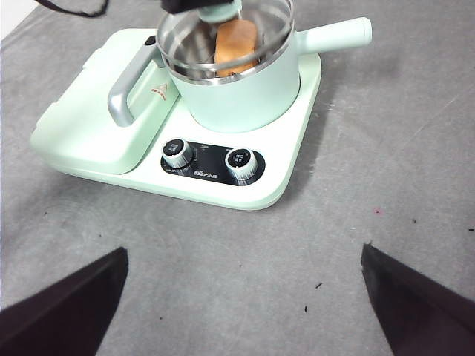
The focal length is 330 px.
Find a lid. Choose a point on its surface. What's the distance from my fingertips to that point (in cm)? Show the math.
Where the fingertips would meet: pixel (246, 257), depth ≈ 12.3 cm
Lid: pixel (187, 33), depth ≈ 39.8 cm
Ahead = object depth - fingertip depth = 39.8 - 12.3 = 27.5 cm
Right of the fingertips ≈ -6.7 cm
Down from the fingertips ≈ -19.9 cm
Straight-line distance = √(ahead² + right² + down²) = √(27.5² + (-6.7)² + (-19.9)²) = 34.6 cm
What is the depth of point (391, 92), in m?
0.466
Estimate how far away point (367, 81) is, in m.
0.488
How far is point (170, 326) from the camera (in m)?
0.356
